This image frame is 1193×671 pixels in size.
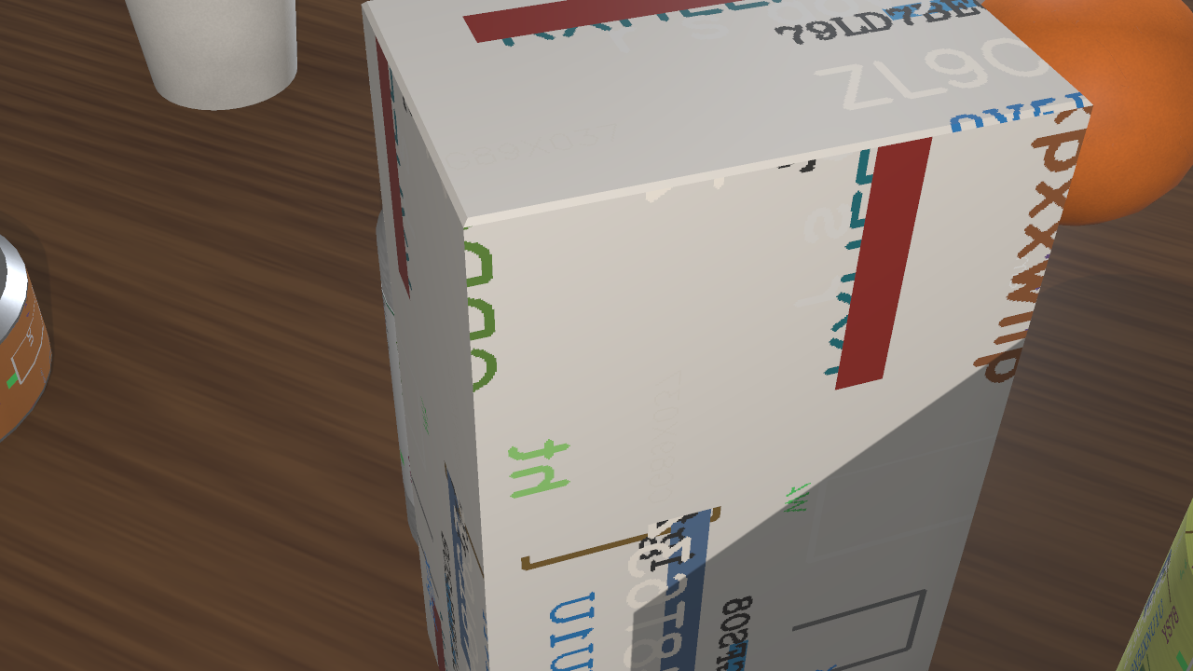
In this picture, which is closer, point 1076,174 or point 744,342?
point 744,342

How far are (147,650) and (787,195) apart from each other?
206mm

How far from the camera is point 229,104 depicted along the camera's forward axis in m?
0.492

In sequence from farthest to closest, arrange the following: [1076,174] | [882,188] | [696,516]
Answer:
[1076,174]
[696,516]
[882,188]

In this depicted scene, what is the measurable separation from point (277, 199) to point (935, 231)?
0.293 m

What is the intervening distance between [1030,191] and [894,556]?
8.1cm

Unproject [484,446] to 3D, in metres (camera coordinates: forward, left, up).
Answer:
(0.203, 0.016, -0.016)

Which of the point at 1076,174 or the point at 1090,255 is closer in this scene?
the point at 1076,174

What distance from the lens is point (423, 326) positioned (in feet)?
0.748

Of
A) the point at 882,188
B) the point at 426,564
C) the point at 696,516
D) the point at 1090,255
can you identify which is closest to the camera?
the point at 882,188

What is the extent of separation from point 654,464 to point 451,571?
2.36 inches

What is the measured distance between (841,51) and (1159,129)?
0.755 feet

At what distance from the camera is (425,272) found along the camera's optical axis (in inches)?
8.42

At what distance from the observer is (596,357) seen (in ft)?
0.653

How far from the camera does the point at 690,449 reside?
21.9 cm

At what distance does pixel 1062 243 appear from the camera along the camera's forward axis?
44.3 centimetres

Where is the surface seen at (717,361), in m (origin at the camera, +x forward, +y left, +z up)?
(0.208, -0.018, -0.004)

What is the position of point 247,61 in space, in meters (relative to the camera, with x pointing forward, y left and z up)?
(0.483, 0.120, 0.095)

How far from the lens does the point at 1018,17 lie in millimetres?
412

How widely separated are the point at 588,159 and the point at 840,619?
0.397 feet

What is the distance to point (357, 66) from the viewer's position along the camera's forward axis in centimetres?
51.7

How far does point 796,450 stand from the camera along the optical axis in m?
0.228
